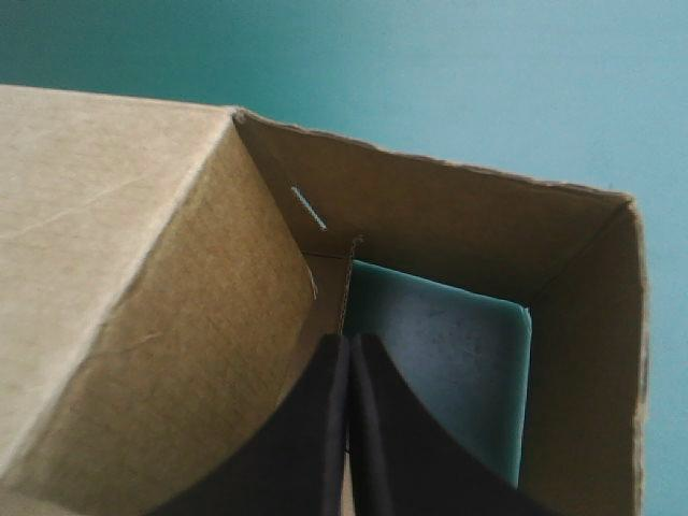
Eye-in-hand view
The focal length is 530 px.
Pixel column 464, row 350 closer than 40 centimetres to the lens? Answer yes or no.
yes
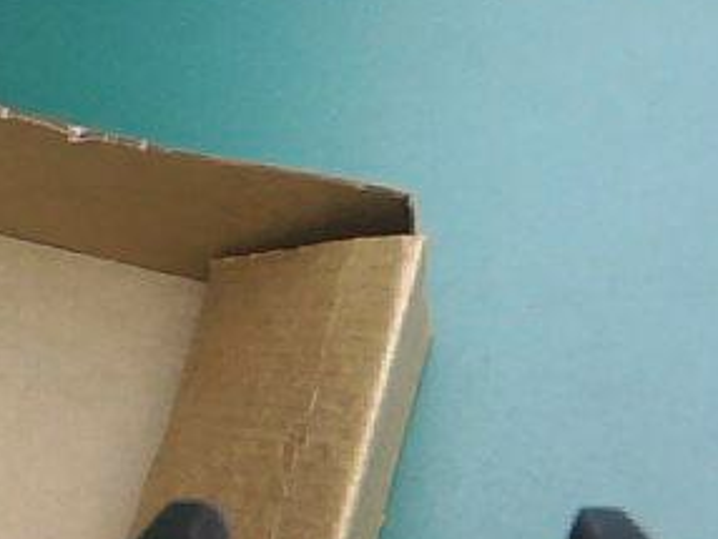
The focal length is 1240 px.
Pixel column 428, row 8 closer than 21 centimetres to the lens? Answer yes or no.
no
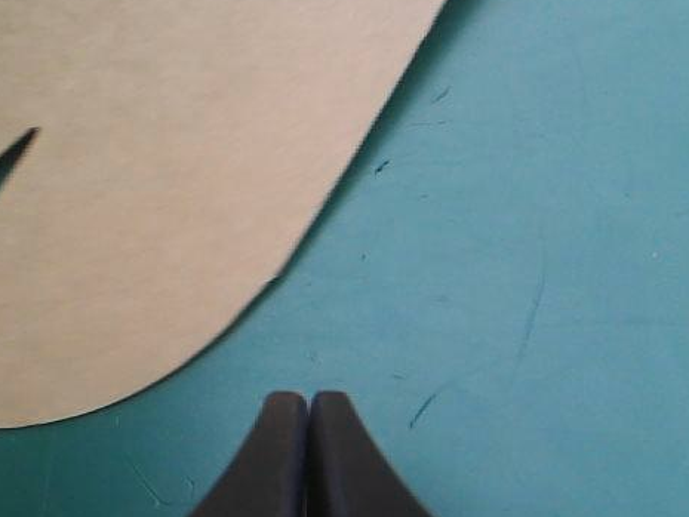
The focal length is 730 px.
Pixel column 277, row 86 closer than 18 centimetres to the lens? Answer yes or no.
no
